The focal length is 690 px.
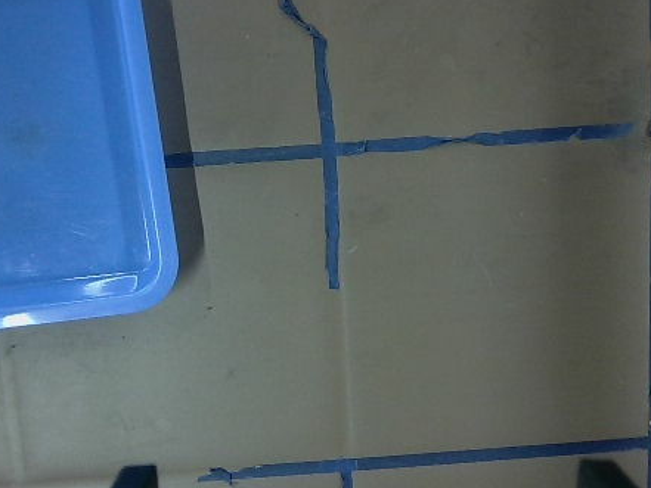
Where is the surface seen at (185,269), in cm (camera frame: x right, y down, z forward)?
(-10.2, 1.8, 49.6)

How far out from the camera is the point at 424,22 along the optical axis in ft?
1.56

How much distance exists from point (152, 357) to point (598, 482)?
1.355ft

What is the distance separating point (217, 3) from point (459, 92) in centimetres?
17.9

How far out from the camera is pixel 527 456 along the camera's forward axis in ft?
1.74

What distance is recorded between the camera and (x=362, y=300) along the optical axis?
1.658ft

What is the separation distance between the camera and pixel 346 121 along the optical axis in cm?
48.4

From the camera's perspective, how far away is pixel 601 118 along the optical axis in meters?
0.49

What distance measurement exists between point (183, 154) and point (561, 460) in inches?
14.40

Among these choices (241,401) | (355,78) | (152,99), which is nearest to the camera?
(152,99)

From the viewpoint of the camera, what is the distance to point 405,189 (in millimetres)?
493

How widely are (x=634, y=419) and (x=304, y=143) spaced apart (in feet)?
1.07

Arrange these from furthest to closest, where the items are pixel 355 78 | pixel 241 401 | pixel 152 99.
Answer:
1. pixel 241 401
2. pixel 355 78
3. pixel 152 99

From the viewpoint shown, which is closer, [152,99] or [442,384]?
[152,99]

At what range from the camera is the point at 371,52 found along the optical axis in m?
0.48

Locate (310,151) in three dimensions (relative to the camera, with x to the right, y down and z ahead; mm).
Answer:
(-11, -66, 486)

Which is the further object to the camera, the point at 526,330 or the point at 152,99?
the point at 526,330

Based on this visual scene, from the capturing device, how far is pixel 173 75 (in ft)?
1.56

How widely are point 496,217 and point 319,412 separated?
0.20 metres

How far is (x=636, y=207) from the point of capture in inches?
19.78

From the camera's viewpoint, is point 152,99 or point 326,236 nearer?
point 152,99

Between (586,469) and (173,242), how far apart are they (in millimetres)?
358

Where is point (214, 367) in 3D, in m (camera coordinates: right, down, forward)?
(-0.082, 0.092, 0.509)
